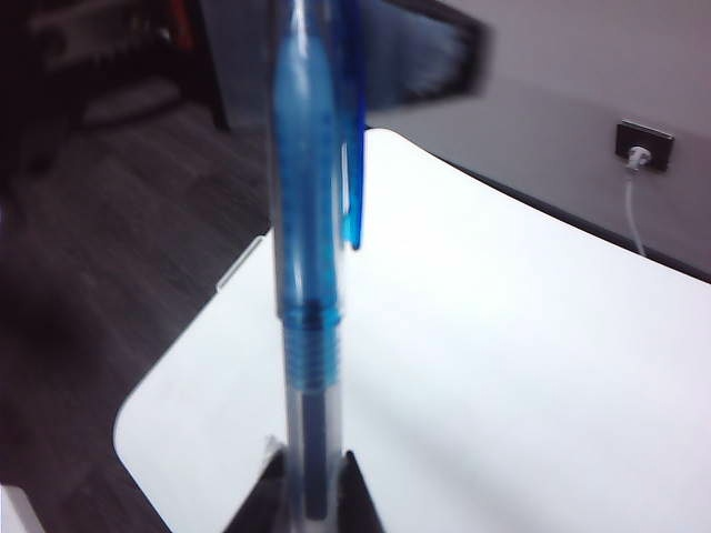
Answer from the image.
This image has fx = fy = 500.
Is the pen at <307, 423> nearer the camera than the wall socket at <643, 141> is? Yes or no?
yes

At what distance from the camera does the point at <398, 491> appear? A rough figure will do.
around 41 centimetres

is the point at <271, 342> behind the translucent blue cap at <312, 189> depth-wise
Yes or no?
yes

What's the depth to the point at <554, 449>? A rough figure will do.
around 39 centimetres

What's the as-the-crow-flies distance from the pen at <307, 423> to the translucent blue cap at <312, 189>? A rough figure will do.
around 4 centimetres

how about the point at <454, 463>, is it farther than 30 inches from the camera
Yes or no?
no

